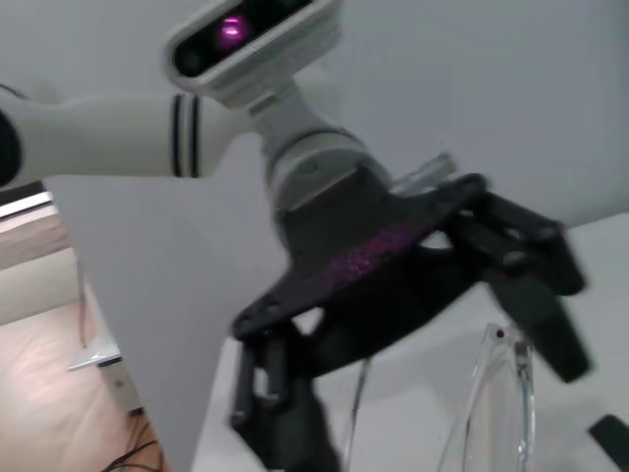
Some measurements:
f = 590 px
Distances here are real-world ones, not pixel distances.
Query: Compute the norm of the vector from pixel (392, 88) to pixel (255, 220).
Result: 9.2 in
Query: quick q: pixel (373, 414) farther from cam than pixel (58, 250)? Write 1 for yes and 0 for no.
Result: 0
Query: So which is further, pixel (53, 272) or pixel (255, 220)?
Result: Pixel (53, 272)
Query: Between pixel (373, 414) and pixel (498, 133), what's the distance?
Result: 15.7 in
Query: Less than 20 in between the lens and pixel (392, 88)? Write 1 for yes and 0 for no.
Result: 0
